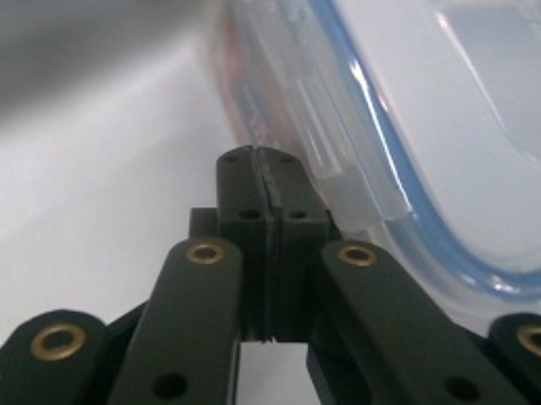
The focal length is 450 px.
<question>dist pixel (398, 163) to pixel (475, 158) in cm?</question>
<answer>8.2 cm</answer>
<question>Give an estimate of the distance between pixel (246, 214) and pixel (229, 44). (in cm)</question>
<answer>8.5 cm</answer>
<question>Depth estimate for pixel (96, 223), please. (in cm)</question>
<answer>12.2 cm</answer>
<question>What's the straight distance from pixel (161, 262) over to pixel (96, 223) in cm?</question>
<answer>2.1 cm</answer>
<question>Tell which is farther away: pixel (246, 214) or pixel (11, 92).</question>
<answer>Pixel (11, 92)</answer>
